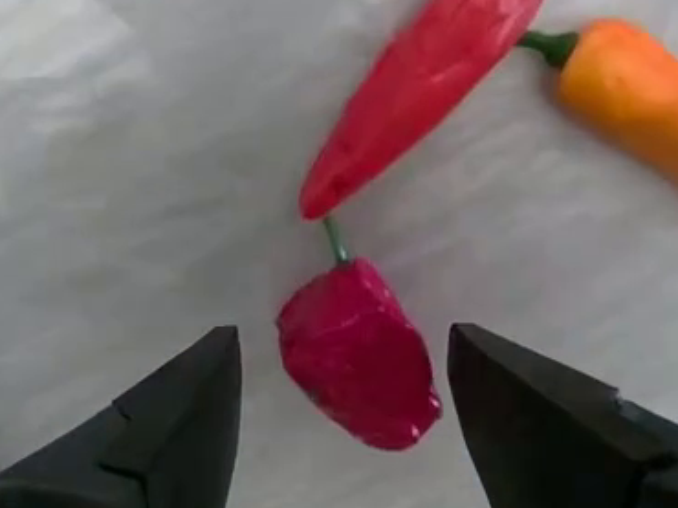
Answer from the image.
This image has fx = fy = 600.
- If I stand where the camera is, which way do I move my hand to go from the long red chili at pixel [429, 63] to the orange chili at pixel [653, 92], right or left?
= right
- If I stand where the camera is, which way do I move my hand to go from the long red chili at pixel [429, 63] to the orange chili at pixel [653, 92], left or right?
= right
